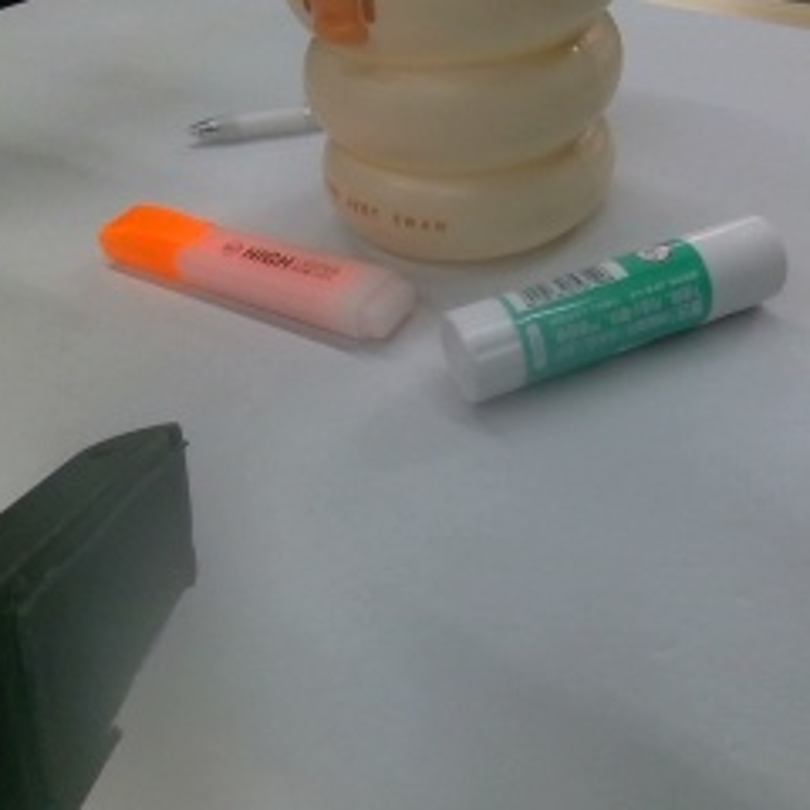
[request] What is the length of the glue stick at its widest or tallest, whichever is longer?
[reply] about 3.8 inches
[request] Not the length, the width: how wide is the glue stick?
[reply] about 0.9 inches
